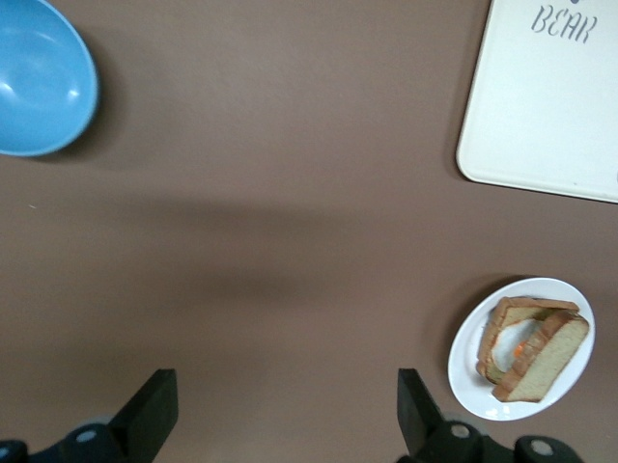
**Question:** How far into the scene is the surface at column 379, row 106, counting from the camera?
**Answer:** 0.419 metres

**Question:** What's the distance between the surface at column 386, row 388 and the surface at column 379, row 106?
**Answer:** 0.374 metres

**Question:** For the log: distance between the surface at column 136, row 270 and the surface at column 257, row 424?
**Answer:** 0.259 metres

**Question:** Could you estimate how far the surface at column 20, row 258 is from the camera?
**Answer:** 0.391 metres

